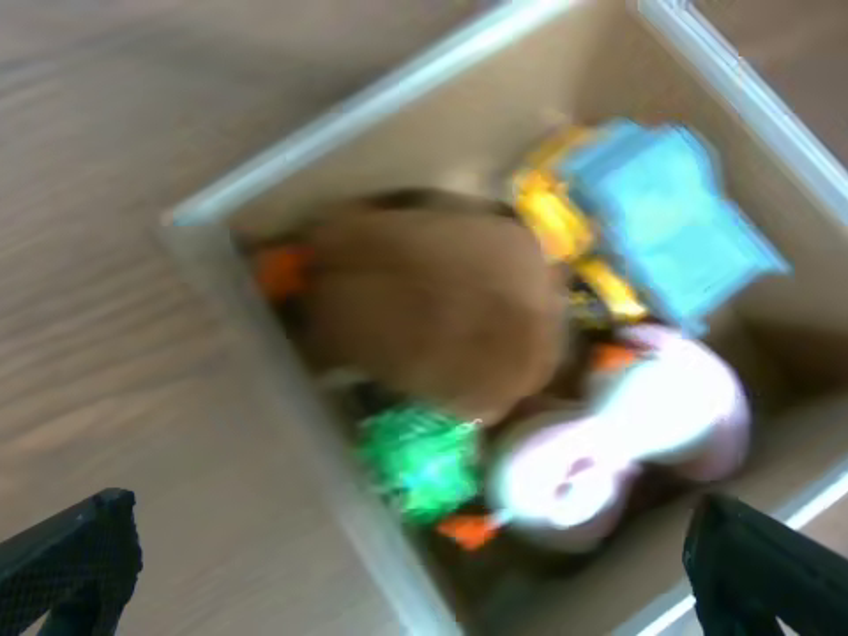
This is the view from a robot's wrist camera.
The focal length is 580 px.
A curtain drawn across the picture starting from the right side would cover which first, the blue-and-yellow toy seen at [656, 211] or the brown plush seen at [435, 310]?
the blue-and-yellow toy
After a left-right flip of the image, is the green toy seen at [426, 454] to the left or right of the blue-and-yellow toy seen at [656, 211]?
right
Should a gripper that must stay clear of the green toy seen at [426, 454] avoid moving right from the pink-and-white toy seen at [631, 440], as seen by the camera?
no
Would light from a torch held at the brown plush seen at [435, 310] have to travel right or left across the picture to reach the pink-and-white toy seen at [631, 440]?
right
